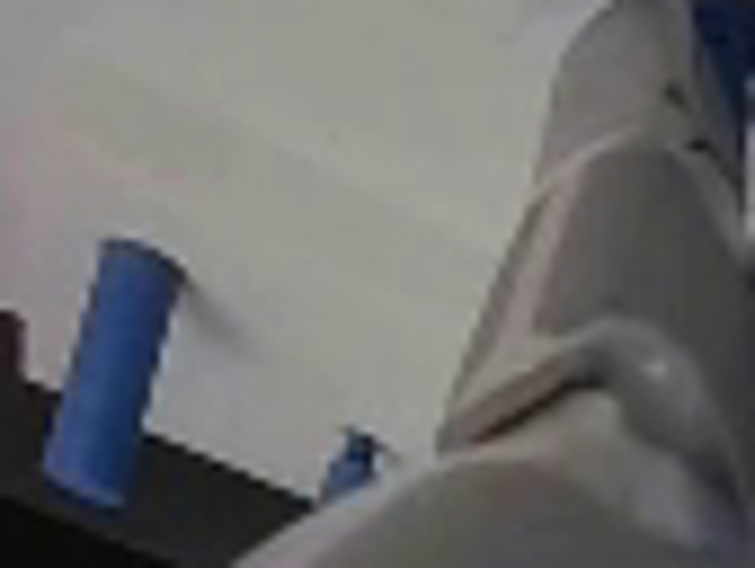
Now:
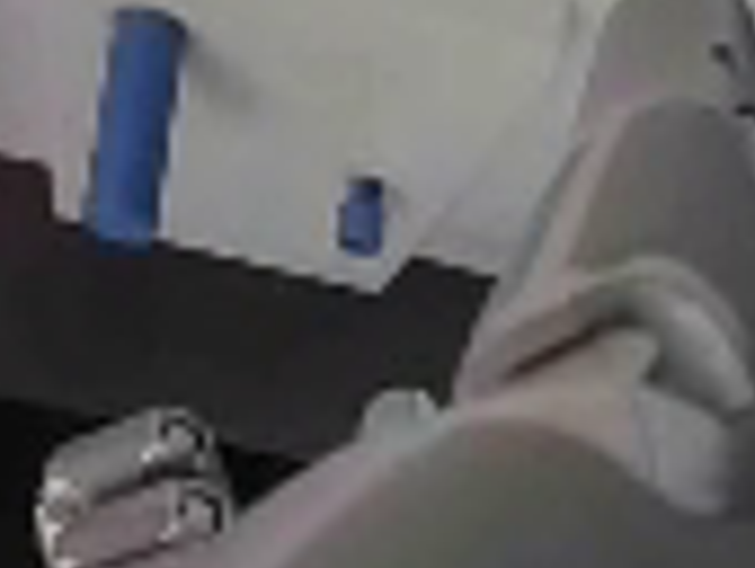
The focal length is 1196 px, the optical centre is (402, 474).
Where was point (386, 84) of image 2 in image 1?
[403, 362]
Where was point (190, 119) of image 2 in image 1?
[182, 350]
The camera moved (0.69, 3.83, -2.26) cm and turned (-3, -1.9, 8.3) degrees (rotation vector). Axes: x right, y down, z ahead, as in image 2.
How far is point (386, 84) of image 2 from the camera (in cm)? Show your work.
Same point in image 1: (403, 362)
Lens distortion: too large to triangulate
Depth by eye ≈ 24.8 cm
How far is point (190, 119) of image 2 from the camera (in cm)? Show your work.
Same point in image 1: (182, 350)
Lens distortion: too large to triangulate
Depth by eye ≈ 27.4 cm
